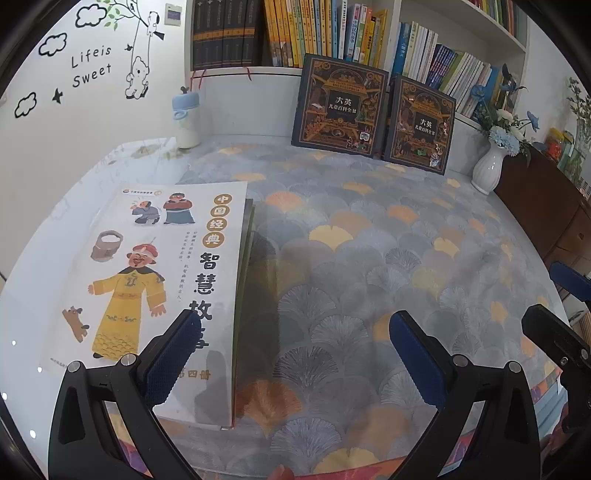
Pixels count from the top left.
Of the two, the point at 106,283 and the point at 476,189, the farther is the point at 476,189.
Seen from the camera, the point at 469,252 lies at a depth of 0.296m.
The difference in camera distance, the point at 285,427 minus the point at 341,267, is -0.118m.
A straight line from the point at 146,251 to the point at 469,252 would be 0.441m long.
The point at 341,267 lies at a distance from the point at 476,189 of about 0.594m.
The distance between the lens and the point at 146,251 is 0.162m.
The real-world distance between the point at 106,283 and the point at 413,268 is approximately 0.332m.
